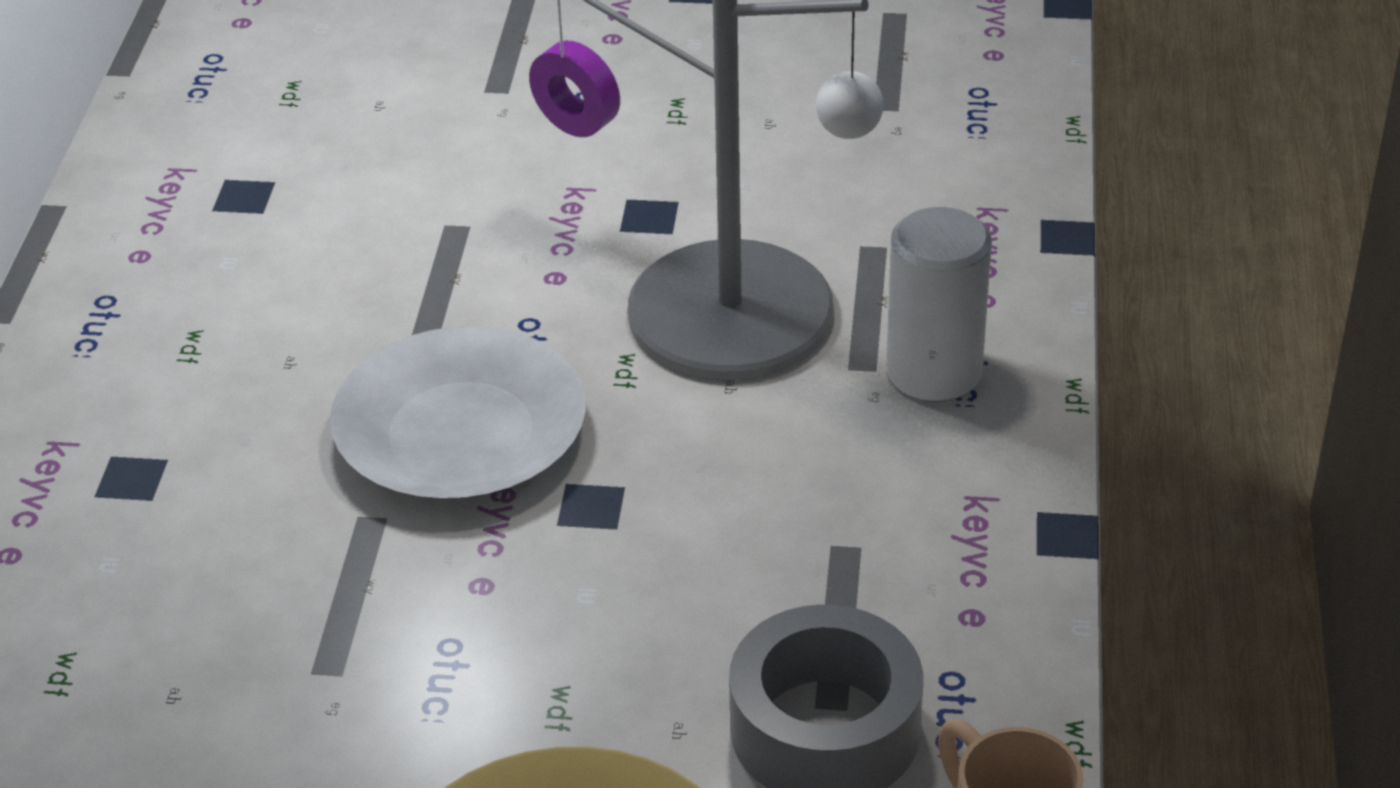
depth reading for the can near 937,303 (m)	1.65
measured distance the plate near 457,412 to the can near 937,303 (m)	0.33
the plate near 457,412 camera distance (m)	1.71
